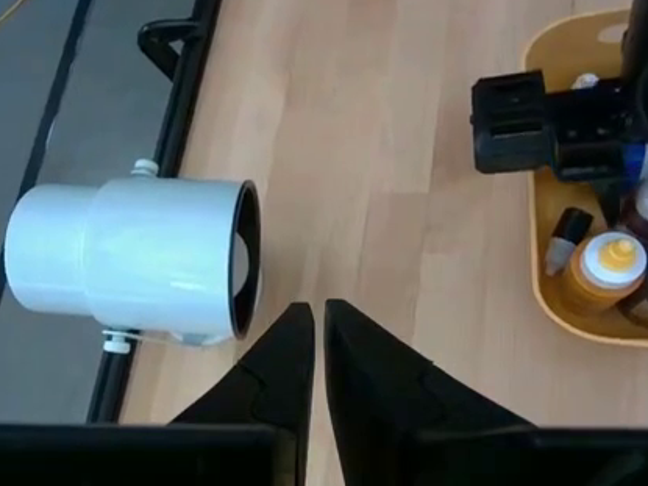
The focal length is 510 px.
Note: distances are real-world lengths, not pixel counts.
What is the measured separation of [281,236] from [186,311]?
14.9cm

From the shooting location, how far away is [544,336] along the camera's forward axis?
1.176 feet

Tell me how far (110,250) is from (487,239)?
0.873ft

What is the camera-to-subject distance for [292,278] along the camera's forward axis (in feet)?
1.384

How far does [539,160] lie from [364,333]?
196mm

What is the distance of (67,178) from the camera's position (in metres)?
1.640

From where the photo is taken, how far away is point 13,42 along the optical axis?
1.943 meters

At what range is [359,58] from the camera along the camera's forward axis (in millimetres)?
465

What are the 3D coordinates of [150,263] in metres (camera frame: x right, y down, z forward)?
(-0.103, 0.012, 0.292)

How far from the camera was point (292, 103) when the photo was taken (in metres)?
0.471

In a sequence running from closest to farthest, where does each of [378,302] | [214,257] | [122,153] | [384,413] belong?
[384,413] < [214,257] < [378,302] < [122,153]

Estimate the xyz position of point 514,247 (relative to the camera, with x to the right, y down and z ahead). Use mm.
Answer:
(137, 3, 380)

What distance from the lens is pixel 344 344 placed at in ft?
0.279

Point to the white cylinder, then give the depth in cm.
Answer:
(138, 258), 29.2 cm

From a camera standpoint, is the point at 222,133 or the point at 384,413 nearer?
the point at 384,413

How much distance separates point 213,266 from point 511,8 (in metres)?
0.338

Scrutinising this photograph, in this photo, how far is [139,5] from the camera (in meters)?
1.783

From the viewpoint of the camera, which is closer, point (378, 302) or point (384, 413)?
point (384, 413)
